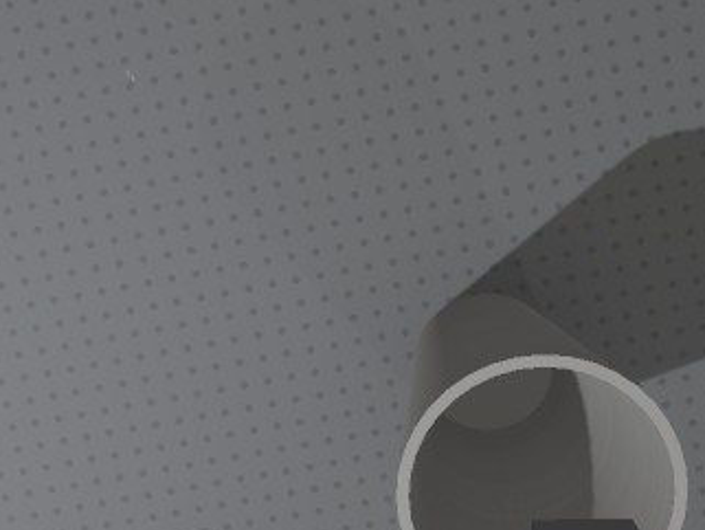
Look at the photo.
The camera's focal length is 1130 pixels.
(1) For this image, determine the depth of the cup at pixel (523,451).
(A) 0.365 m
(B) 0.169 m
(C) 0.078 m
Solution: (A)
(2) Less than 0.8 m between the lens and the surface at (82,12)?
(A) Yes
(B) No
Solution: (A)
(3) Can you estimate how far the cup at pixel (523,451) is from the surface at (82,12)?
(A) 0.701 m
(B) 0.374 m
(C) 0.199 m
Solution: (C)
